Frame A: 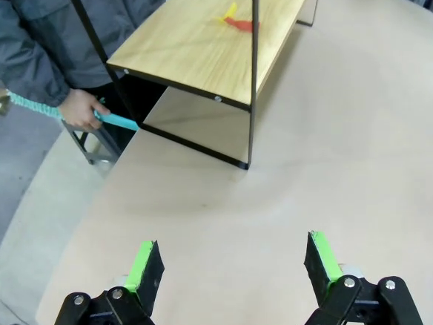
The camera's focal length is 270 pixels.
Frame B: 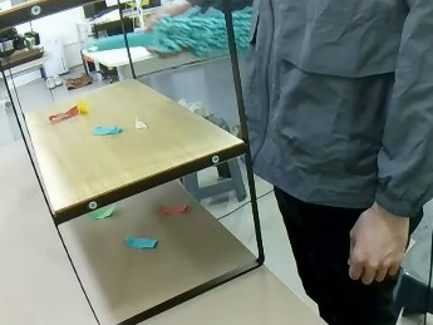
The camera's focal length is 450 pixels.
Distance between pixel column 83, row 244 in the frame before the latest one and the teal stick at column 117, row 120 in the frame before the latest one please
~0.364 m
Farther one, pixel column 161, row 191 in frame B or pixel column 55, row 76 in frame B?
pixel column 55, row 76 in frame B
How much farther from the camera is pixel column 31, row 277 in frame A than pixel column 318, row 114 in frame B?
0.534 m
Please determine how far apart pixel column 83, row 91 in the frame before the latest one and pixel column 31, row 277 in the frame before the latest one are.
~1.224 m
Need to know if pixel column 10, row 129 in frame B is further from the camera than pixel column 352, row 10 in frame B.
yes
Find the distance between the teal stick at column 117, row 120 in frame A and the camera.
~0.651 m
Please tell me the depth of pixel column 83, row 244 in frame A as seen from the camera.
~0.376 m
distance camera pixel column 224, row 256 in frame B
~0.560 m
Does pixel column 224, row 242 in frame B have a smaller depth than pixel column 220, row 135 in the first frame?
no
